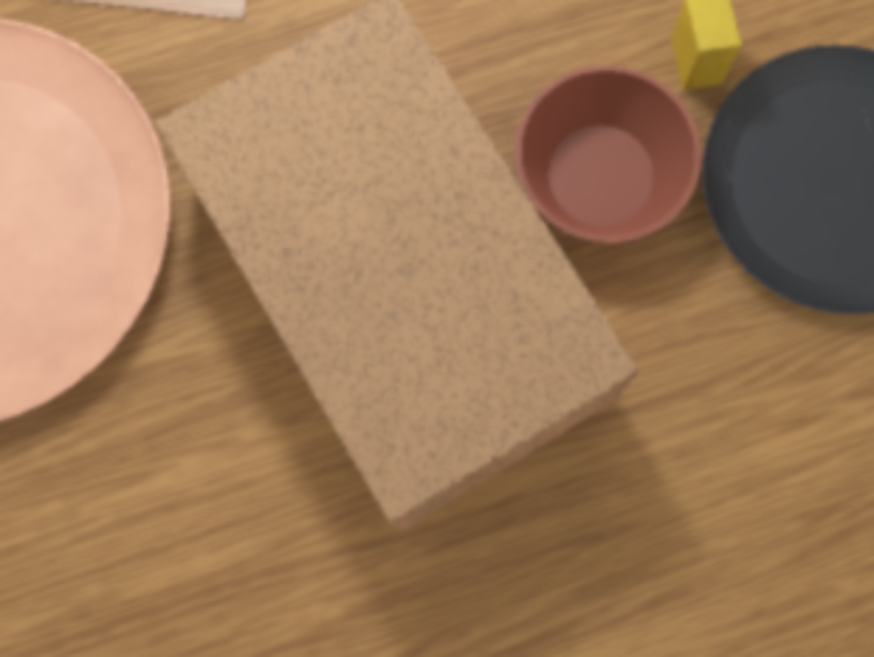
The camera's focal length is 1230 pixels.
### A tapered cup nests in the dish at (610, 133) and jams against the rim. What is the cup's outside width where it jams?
10cm

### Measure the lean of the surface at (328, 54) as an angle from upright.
90 deg

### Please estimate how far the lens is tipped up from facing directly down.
12 deg

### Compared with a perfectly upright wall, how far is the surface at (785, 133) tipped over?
90 deg

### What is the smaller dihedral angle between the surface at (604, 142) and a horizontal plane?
1 deg

